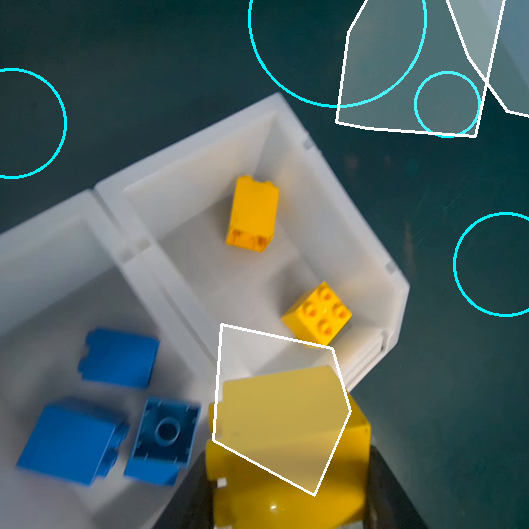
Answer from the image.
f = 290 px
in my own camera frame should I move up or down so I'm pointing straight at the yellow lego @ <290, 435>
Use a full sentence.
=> Per the wrist feed, pointing the jaws at the yellow lego @ <290, 435> needs a move up.
